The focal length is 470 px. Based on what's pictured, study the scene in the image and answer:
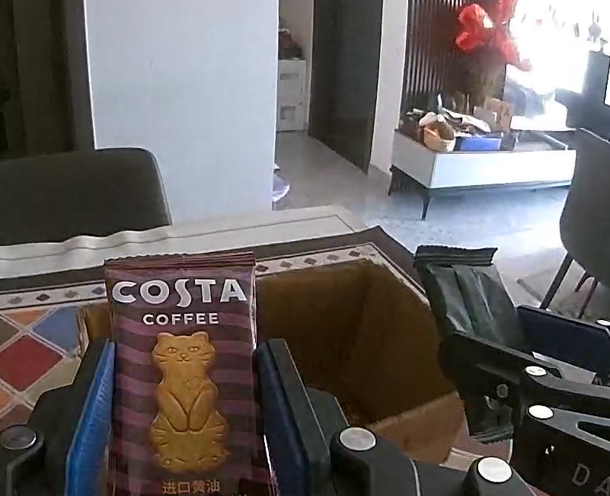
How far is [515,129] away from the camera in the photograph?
9.429 ft

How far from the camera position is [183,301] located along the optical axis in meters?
0.129

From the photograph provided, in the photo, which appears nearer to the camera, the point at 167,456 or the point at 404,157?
the point at 167,456

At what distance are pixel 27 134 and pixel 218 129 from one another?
68.3 centimetres

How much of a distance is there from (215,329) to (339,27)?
11.683 ft

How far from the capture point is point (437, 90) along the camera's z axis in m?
2.664

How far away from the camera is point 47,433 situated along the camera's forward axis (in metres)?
0.076

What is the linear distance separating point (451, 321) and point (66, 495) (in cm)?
15.2

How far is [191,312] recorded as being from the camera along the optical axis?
12.8cm

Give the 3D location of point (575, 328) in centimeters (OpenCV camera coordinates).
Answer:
(11.9, 3.4, 17.5)

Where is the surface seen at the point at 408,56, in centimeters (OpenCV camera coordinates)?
(64.1, -107.2, 250.0)

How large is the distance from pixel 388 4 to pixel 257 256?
241.0cm

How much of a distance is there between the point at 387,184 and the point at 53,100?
2086 millimetres

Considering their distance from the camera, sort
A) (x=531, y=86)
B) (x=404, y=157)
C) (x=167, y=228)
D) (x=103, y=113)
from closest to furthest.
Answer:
(x=167, y=228)
(x=103, y=113)
(x=404, y=157)
(x=531, y=86)

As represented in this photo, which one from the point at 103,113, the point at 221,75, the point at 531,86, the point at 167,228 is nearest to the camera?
the point at 167,228

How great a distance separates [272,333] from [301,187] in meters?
2.483

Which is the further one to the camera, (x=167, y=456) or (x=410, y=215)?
(x=410, y=215)

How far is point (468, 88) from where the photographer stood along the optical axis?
2714 millimetres

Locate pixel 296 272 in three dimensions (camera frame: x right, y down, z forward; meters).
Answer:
(-0.006, 0.018, 0.358)

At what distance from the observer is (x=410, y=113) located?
2.563 m

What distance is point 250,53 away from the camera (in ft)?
4.544

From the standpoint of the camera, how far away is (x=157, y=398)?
11.2 cm

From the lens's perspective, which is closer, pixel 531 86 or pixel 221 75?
pixel 221 75
